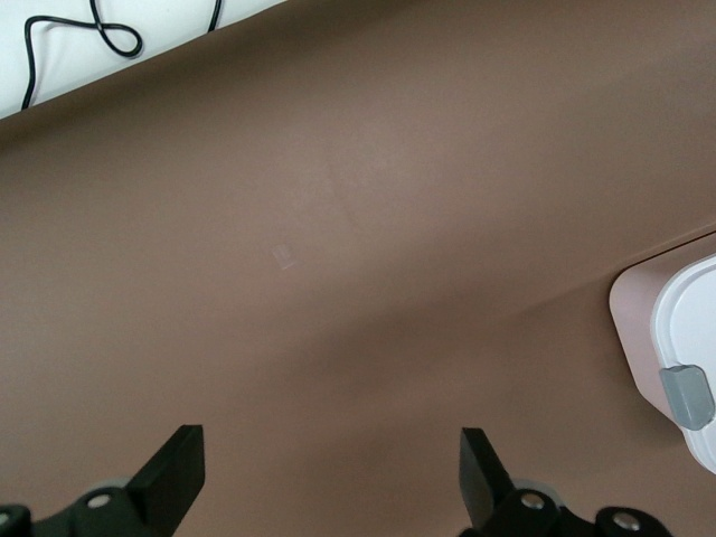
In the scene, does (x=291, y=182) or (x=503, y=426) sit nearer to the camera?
(x=291, y=182)

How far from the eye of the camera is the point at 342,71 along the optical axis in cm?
51.3

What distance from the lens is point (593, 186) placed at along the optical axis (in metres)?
0.53

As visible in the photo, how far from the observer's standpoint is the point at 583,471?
1.916ft

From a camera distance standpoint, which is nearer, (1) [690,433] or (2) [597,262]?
(1) [690,433]

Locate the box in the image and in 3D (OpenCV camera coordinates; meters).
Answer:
(642, 336), at (0.298, 0.067, 0.456)

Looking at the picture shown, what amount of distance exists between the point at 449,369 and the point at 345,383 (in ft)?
0.45

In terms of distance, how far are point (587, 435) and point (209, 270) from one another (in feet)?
1.78

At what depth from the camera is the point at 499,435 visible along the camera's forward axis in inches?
22.76

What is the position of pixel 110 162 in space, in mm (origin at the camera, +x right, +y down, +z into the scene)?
(-311, -137, 532)

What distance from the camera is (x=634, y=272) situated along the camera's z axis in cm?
51.3

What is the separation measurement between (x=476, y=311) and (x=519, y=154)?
20.0 cm

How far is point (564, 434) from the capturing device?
577mm

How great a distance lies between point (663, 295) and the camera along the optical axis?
1.351 feet

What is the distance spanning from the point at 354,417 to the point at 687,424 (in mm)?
368

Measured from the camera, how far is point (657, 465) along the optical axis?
582 millimetres

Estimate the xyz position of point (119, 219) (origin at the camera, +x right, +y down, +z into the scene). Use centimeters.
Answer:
(-30.5, -6.7, 54.3)

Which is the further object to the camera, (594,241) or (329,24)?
(594,241)
